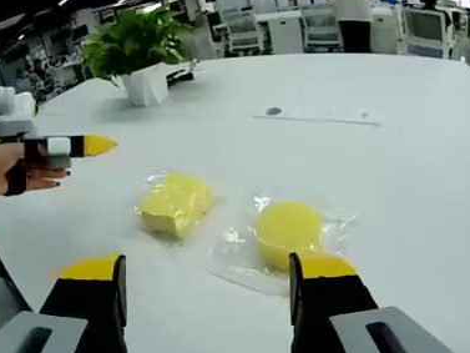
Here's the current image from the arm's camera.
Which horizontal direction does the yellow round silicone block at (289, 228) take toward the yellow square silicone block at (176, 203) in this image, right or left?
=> left
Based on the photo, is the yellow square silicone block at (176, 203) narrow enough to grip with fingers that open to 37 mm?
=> no
